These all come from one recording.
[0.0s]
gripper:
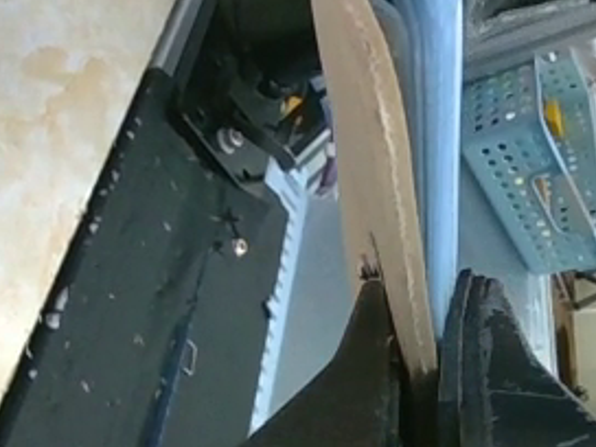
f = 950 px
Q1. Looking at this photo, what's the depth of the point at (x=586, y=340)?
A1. 312.7 cm

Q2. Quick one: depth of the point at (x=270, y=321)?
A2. 46.8 cm

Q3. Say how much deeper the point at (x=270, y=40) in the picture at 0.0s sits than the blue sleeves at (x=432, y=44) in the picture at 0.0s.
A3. 38.0 cm

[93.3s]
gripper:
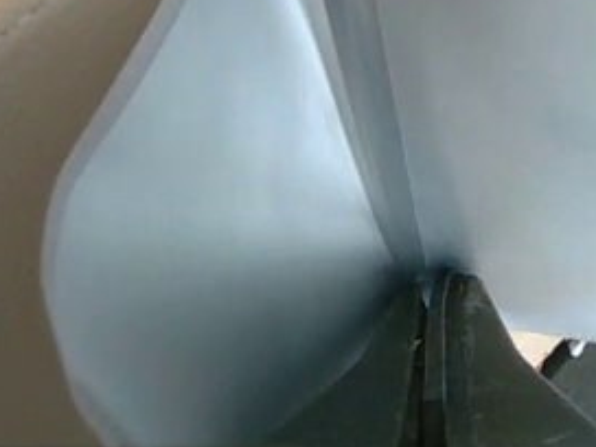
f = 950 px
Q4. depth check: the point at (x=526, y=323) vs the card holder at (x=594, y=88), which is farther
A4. the point at (x=526, y=323)

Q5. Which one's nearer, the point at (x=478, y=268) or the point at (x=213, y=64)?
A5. the point at (x=213, y=64)

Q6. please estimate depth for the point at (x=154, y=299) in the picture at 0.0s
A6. 39.8 cm

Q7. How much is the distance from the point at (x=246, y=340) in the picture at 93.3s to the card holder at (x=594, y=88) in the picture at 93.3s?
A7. 5.1 cm

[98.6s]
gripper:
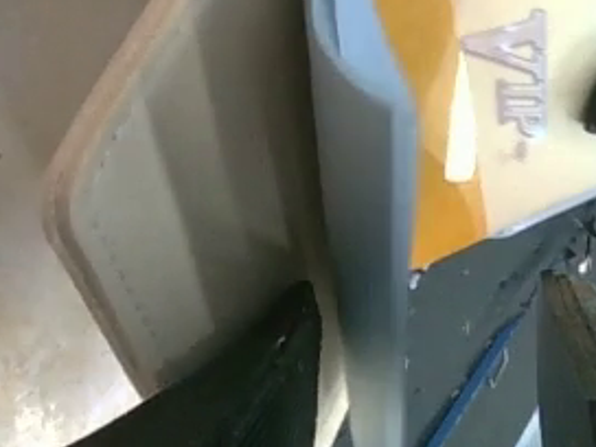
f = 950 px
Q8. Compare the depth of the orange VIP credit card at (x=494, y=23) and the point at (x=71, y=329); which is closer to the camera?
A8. the orange VIP credit card at (x=494, y=23)

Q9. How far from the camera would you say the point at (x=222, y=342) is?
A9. 12.5 cm

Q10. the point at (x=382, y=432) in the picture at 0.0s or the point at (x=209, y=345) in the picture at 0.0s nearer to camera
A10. the point at (x=382, y=432) in the picture at 0.0s

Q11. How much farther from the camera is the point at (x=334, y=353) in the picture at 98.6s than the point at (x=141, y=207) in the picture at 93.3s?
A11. 4.3 cm

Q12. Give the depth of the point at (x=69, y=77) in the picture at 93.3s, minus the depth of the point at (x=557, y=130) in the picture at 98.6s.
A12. -7.6 cm

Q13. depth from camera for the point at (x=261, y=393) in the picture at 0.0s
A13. 44.3 cm

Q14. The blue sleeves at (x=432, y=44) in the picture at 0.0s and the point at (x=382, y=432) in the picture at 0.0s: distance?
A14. 4.8 cm

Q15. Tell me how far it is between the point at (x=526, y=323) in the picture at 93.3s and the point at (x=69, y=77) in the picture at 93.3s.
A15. 8.7 cm

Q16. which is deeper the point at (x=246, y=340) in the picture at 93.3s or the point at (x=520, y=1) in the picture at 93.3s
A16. the point at (x=246, y=340) in the picture at 93.3s

